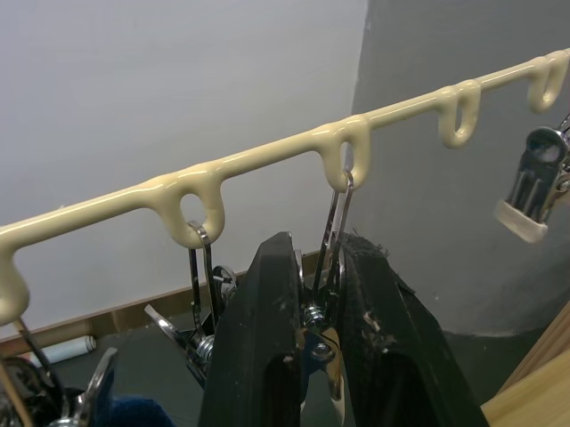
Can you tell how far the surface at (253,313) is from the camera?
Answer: 2.6 inches.
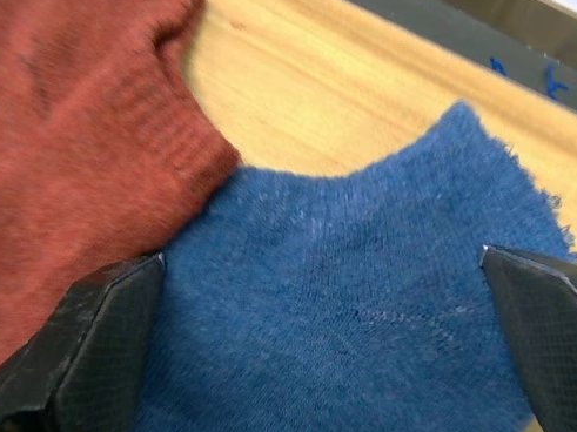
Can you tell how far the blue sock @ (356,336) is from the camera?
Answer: 3.8 inches.
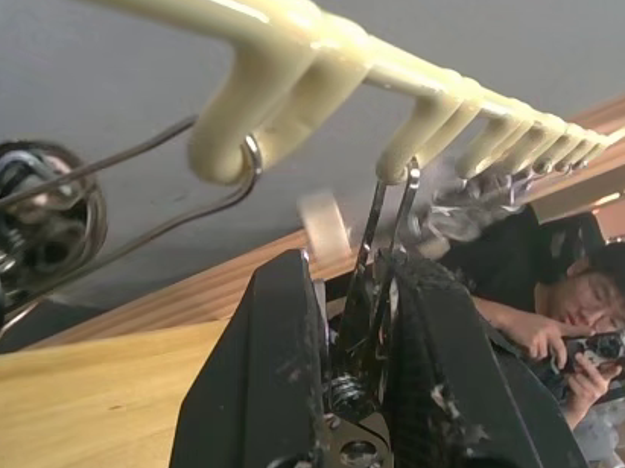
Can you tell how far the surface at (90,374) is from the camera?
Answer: 13.6 inches.
